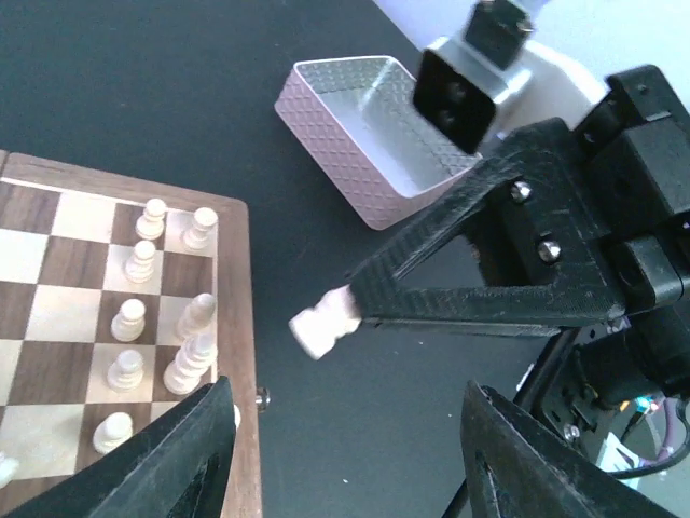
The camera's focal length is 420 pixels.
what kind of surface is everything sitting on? A dark, nearly black flat tabletop or mat.
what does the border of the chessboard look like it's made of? It looks like brown wood.
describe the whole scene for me A wrist or gripper camera looks down at a dark surface with a checkered board on the left holding several cream chess pieces. A black robot gripper reaches in from the right with a small white piece at its tip, and an open pale pink basket sits behind it. Dark fingers show along the bottom edge, and some cables are visible at the lower right.
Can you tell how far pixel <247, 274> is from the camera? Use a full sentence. Pixel <247, 274> has a depth from the camera of 0.281 m.
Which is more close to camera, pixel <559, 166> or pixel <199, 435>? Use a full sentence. Of pixel <559, 166> and pixel <199, 435>, the shallower in depth is pixel <199, 435>.
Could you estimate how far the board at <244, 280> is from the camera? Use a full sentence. The board at <244, 280> has a depth from the camera of 0.278 m.
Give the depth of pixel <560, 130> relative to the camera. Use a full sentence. Measured from the camera, pixel <560, 130> is 0.136 m away.
